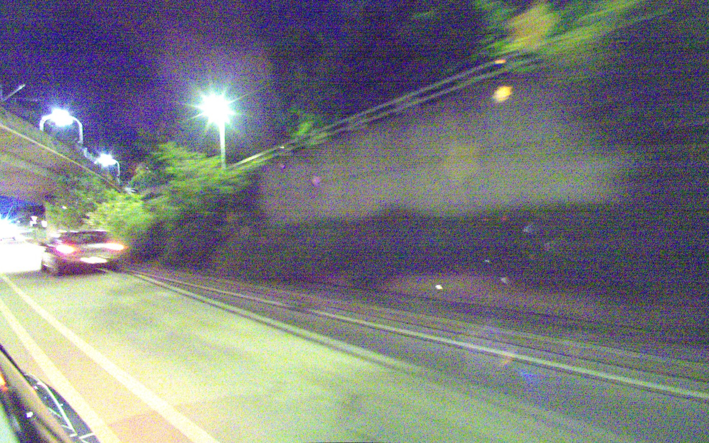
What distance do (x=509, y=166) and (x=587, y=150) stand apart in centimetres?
117

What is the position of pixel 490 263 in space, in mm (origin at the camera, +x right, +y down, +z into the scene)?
(2121, 631, 5514)

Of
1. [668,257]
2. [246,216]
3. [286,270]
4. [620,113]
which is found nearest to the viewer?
[668,257]

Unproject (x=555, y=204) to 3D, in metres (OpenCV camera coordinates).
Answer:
(3.07, -0.23, 5.48)

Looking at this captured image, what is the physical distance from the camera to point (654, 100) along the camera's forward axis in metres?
4.70

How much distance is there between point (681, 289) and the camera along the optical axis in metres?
4.05

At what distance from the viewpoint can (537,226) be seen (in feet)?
17.7

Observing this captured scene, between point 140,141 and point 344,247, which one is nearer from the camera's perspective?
point 344,247

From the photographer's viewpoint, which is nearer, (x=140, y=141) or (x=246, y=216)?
(x=246, y=216)

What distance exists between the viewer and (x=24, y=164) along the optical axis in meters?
26.2

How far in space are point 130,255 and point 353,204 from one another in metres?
7.28

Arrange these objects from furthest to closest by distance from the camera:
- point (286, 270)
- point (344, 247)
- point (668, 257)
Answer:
1. point (286, 270)
2. point (344, 247)
3. point (668, 257)

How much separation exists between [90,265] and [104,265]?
336mm

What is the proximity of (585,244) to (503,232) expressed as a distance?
3.77 ft

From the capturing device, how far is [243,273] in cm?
944

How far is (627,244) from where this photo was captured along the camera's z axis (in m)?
4.46

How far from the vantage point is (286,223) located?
35.5 feet

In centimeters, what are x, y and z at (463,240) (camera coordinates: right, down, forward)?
(182, 31, 586)

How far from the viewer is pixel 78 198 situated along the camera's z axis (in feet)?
73.4

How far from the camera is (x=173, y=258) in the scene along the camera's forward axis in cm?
1241

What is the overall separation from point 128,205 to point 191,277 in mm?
11297

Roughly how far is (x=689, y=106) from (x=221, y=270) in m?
9.42

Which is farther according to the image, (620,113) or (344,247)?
(344,247)
